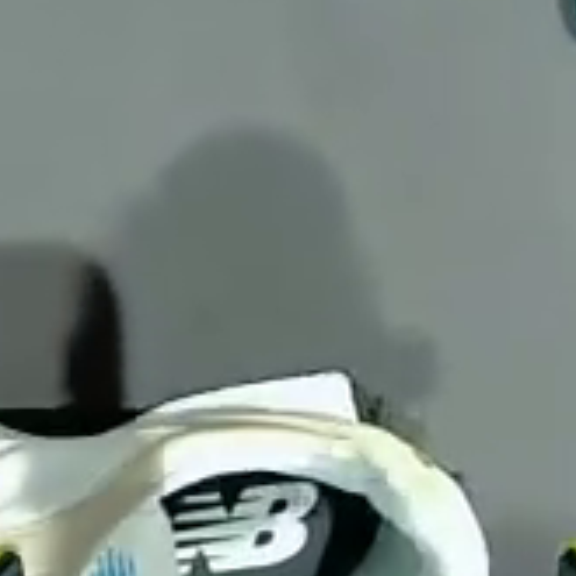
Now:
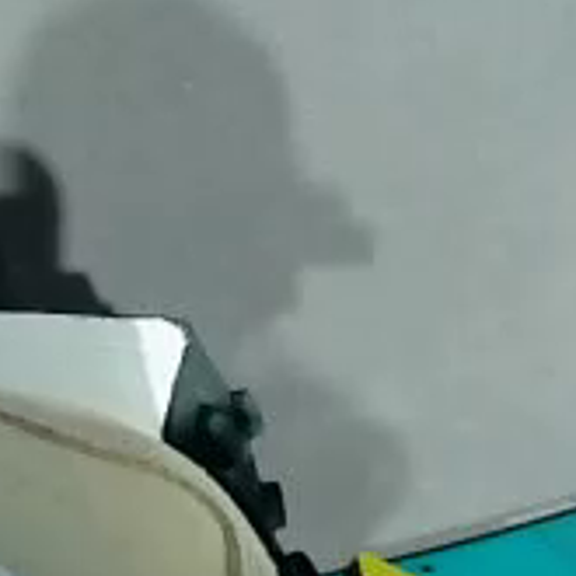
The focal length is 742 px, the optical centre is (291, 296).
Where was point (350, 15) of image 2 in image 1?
out of view
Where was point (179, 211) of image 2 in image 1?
[523, 530]
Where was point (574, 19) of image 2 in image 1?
out of view
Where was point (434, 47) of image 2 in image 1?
out of view
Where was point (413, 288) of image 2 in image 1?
out of view
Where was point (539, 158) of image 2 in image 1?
out of view
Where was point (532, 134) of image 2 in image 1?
out of view
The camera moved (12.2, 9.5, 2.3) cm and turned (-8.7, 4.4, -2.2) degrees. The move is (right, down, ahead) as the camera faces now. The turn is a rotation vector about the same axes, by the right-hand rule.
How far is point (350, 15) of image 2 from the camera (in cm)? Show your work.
Match in image 1: out of view, so can't triangulate
Estimated depth ≈ 31.3 cm
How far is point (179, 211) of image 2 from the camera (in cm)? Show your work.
Match in image 1: (523, 530)
Lens distortion: too large to triangulate
Estimated depth ≈ 30.4 cm
